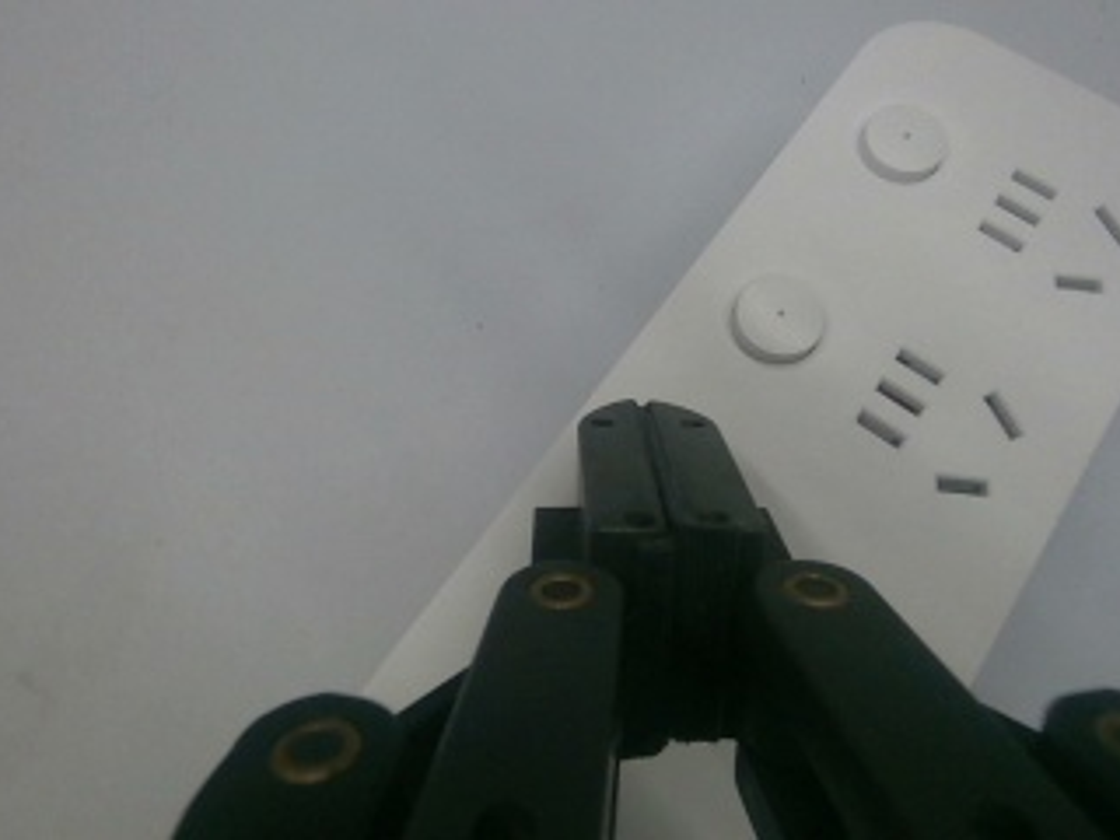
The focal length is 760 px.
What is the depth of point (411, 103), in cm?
17.6
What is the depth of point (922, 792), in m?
0.05
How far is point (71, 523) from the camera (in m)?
0.14
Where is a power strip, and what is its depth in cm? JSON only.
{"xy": [904, 327], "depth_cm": 12.1}
